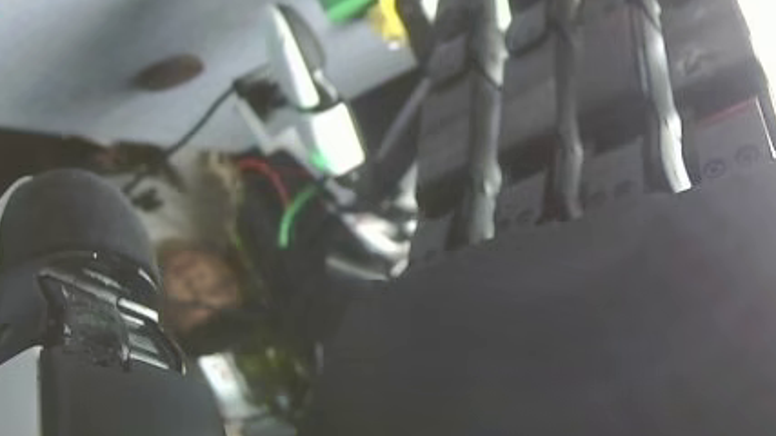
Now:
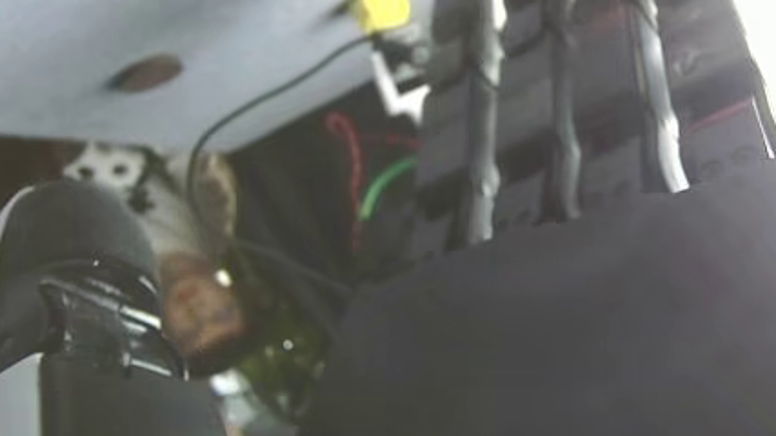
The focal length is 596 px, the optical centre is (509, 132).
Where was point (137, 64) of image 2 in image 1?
[160, 63]
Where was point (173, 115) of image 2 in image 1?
[190, 114]
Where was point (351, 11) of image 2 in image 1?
[369, 16]
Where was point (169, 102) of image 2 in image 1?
[188, 102]
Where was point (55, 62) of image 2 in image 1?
[83, 60]
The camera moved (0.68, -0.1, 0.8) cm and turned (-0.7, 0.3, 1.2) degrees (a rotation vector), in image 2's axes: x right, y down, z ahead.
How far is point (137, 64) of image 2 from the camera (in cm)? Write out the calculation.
Match in image 1: (160, 63)
Lens distortion: small
With the camera's turn undone = (160, 63) rotated by (0.7, -0.3, -1.2) degrees = (154, 63)
Shift in x = 154 - 137 = 17 px
Pixels from centre = 154 - 509 = -355 px
Depth = (focal length × move right - pixels from centre × move ahead) / shift = (596 × 0.68 - (-355) × 0.8) / 17 = (405.28 - (-284)) / 17 = 689.28 / 17 = 40.5 cm
